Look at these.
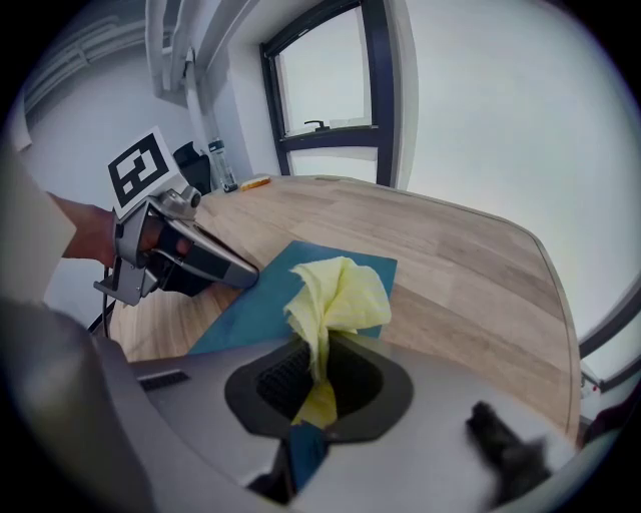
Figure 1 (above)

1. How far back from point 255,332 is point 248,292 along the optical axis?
around 1.4 inches
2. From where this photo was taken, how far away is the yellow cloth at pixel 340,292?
around 4.3 inches
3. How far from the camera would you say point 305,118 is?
around 33.0 inches
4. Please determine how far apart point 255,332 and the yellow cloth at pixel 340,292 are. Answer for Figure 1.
around 3.3 inches
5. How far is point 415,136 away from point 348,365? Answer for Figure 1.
around 34.2 inches
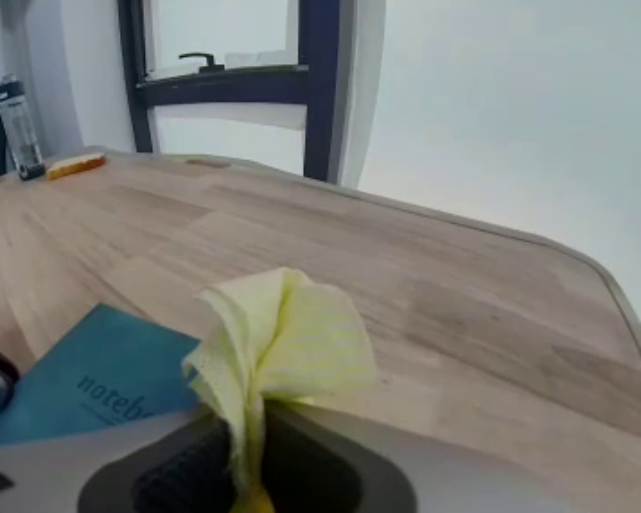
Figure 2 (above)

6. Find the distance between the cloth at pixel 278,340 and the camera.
around 4.1 inches
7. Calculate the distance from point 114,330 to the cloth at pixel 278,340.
around 4.2 inches
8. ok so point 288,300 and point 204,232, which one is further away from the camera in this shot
point 204,232
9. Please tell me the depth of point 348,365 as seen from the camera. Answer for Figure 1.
around 3.0 inches
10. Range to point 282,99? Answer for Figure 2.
around 28.4 inches
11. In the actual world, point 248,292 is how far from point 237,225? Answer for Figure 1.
around 8.7 inches
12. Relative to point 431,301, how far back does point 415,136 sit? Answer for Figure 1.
around 15.6 inches
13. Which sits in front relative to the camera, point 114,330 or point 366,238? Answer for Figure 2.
point 114,330
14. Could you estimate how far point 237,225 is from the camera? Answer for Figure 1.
around 12.4 inches
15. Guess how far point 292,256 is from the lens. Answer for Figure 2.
around 9.3 inches
